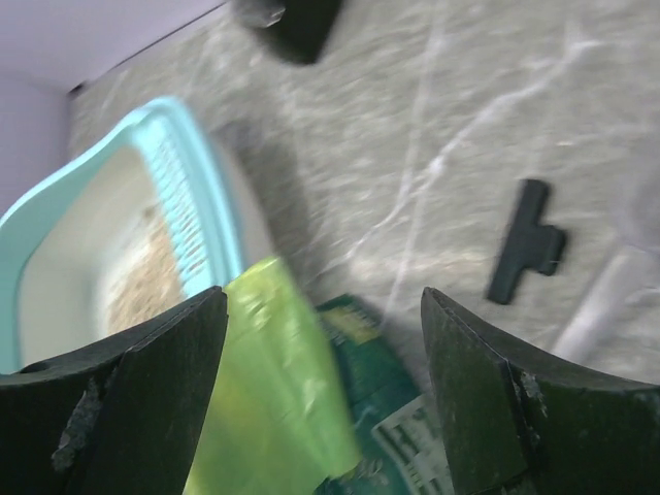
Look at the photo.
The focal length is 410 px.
The green litter bag near (x=278, y=435) is positioned to the gripper's left.
